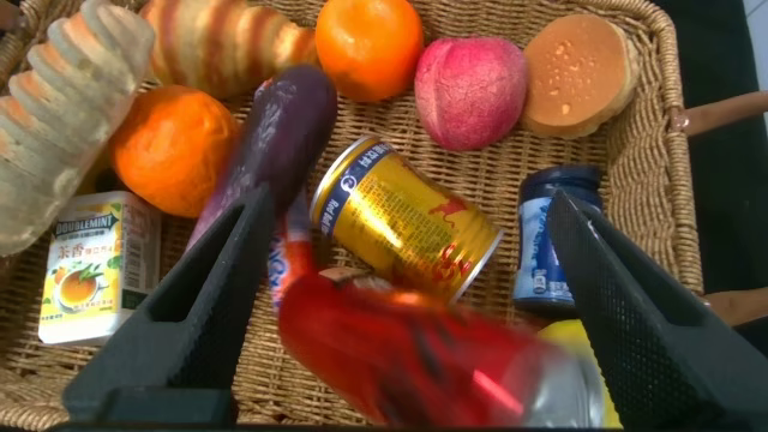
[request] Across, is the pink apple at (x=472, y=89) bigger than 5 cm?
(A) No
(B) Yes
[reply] (B) Yes
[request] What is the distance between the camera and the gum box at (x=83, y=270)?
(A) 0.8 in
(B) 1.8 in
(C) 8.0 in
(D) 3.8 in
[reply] (C) 8.0 in
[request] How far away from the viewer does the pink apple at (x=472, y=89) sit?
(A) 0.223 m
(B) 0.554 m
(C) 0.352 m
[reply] (A) 0.223 m
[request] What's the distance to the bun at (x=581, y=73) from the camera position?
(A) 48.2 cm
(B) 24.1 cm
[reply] (B) 24.1 cm
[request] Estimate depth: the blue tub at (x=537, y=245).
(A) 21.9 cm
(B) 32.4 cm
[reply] (A) 21.9 cm
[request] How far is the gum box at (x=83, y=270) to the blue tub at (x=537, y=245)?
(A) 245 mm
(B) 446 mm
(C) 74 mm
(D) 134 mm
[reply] (A) 245 mm
